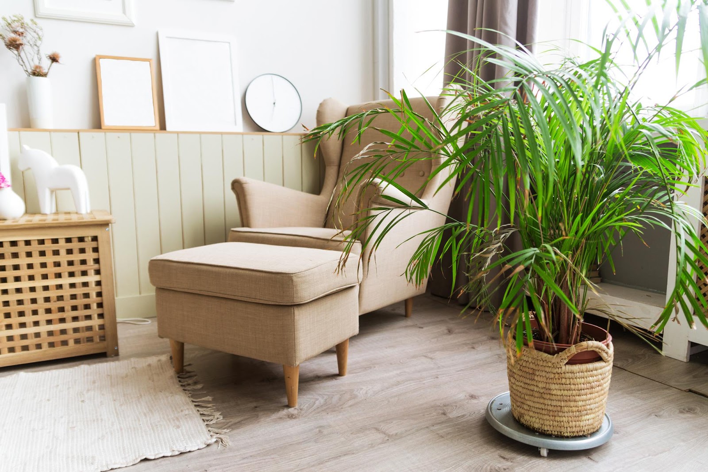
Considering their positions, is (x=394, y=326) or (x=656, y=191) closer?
(x=656, y=191)

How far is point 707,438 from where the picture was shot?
1.26 meters

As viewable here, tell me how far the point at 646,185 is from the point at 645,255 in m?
1.05

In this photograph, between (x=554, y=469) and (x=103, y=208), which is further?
(x=103, y=208)

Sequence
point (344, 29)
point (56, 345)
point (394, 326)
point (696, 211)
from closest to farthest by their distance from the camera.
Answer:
point (696, 211), point (56, 345), point (394, 326), point (344, 29)

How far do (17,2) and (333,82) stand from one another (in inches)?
57.9

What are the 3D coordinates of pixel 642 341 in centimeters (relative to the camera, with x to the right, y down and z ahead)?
(106, 39, 192)

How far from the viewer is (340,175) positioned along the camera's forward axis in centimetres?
260

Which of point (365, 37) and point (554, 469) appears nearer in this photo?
point (554, 469)

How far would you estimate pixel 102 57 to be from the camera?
232 centimetres

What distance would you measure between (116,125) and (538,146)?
75.5 inches

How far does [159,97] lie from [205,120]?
0.23m

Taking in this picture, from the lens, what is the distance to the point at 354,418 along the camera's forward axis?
139 cm

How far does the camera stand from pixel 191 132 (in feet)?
7.93

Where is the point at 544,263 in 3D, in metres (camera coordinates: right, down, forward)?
(0.38, 0.05, 1.05)

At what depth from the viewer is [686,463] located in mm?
1154

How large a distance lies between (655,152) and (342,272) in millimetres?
844

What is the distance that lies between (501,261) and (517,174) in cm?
41

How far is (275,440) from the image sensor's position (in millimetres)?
1287

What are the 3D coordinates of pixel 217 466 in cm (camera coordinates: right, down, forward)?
(-31, 52, 118)

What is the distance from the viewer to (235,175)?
254cm

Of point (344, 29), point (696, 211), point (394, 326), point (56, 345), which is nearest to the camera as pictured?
point (696, 211)

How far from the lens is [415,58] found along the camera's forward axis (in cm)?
293
